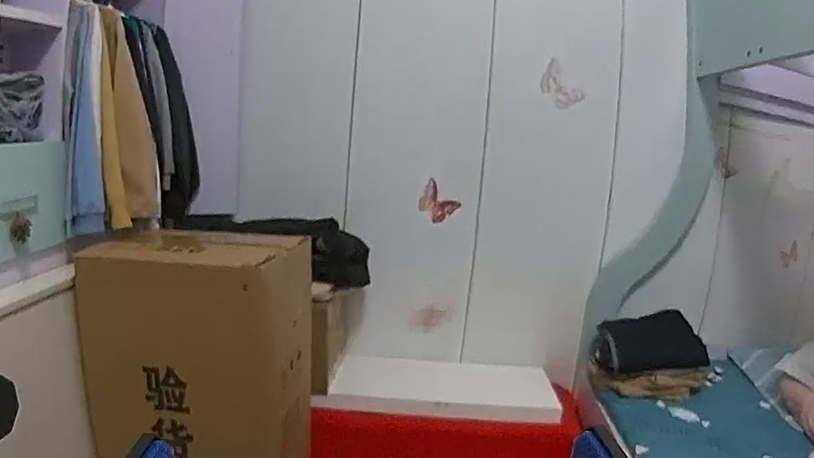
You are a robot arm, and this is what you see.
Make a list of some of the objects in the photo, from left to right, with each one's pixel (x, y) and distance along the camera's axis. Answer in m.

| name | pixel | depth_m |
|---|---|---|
| hanging yellow jacket | [129, 163] | 1.248 |
| large cardboard box | [332, 313] | 1.526 |
| folded dark clothes | [339, 258] | 1.497 |
| white foam board | [509, 394] | 1.545 |
| folded dark clothes | [662, 340] | 1.435 |

